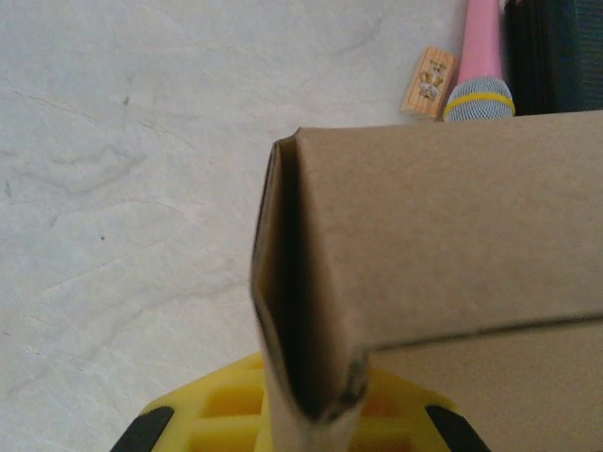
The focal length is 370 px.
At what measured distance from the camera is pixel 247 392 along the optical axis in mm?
71

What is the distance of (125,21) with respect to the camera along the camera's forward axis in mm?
311

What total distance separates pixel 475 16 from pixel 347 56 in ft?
0.38

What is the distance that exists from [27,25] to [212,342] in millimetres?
300

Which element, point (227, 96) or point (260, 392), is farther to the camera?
point (227, 96)

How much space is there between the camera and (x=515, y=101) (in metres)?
0.32

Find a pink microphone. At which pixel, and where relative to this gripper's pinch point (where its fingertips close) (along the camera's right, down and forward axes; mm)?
(480, 56), offset (149, -174, 207)

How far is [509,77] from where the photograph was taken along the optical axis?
328 mm

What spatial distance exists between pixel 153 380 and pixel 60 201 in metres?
0.16

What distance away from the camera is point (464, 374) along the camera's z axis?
4.62 inches

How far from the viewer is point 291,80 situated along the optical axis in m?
0.32

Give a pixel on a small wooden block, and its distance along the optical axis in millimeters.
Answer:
(428, 82), 312 millimeters

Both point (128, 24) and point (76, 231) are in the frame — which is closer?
point (76, 231)

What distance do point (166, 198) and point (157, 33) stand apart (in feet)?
0.47

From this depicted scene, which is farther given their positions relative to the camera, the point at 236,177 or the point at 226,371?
the point at 236,177

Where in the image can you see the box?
(424, 236)

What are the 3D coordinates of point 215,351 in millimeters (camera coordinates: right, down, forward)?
(-62, 96, 284)

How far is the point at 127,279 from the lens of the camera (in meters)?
0.28

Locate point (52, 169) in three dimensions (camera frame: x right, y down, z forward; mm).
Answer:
(-193, -46, 290)

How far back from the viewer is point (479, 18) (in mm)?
313
